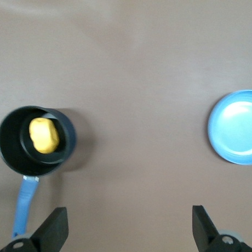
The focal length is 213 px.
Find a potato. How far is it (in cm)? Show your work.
Position in the image: (43, 136)
Edge pixels: (37, 118), (51, 152)
Size in pixels = √((51 - 37)² + (152 - 118)²) = 37 px
Physical size ≈ 9.5 cm
Distance = focal length × physical size / size in pixels = 213 × 9.5 / 37 = 54.7 cm
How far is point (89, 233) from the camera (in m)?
0.61
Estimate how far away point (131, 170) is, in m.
0.59
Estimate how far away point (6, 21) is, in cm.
55.2
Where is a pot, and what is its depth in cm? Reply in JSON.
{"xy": [11, 150], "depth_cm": 54.6}
